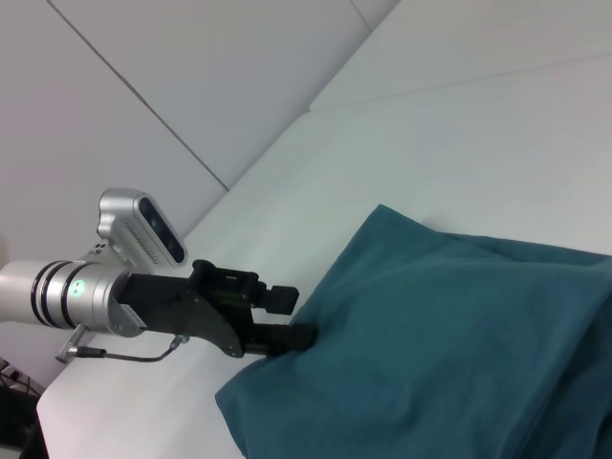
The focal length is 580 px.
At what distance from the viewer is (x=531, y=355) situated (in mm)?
311

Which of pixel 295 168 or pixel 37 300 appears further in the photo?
pixel 295 168

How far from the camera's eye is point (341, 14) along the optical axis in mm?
1016

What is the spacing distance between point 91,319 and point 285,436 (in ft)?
0.626

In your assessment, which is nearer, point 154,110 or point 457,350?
point 457,350

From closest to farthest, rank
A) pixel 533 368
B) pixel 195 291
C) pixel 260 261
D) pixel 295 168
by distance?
pixel 533 368 → pixel 195 291 → pixel 260 261 → pixel 295 168

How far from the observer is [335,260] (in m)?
0.548

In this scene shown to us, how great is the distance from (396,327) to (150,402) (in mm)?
320

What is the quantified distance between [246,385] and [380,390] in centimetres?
13.3

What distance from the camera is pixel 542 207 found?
0.415m

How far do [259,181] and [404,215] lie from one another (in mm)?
387

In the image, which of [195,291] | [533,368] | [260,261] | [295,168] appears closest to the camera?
[533,368]

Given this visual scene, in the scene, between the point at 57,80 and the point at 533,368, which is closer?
the point at 533,368

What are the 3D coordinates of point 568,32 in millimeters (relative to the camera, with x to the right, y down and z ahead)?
(250, -194, 569)

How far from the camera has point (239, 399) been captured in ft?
1.468

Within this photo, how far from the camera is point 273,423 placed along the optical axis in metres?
0.395

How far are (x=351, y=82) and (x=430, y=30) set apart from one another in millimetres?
143

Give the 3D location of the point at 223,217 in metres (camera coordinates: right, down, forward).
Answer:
(-0.132, -0.023, 0.865)

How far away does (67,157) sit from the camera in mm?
838

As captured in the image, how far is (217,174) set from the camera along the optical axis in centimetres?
94.9

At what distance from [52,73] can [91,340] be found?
15.17 inches

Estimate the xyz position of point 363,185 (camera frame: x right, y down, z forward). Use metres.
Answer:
(0.056, -0.050, 0.624)

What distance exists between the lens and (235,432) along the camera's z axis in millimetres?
427
